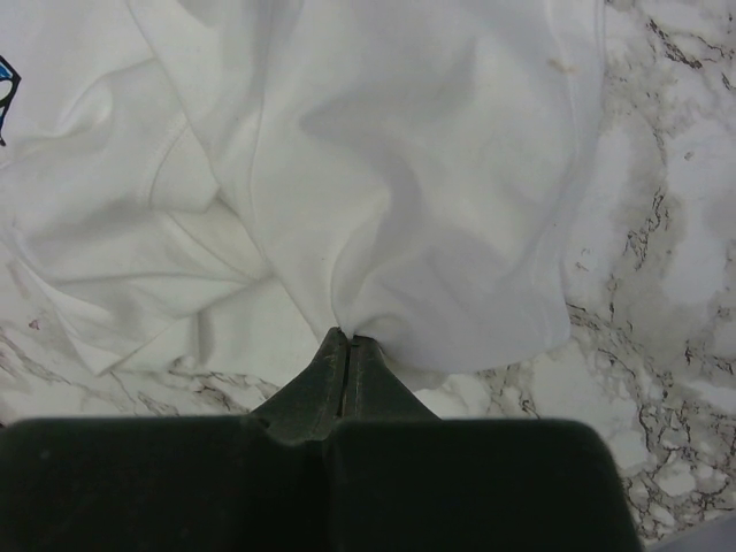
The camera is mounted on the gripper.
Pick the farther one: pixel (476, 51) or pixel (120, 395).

pixel (120, 395)

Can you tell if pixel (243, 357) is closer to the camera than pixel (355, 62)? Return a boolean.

false

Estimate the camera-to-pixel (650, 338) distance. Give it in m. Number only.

0.250

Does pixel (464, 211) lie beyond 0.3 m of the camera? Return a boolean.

false

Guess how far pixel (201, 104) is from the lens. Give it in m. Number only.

0.161

